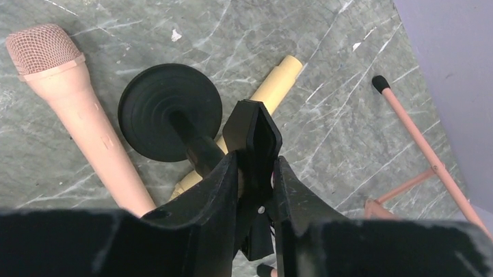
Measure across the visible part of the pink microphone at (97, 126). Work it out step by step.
True size ≈ 17.5 cm
Opposite edges: (23, 30), (143, 185)
Size in pixels = √((143 - 23)² + (185 - 30)²) = 196 px
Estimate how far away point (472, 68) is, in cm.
43.6
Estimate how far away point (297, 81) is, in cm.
39.5
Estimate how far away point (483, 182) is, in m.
0.67
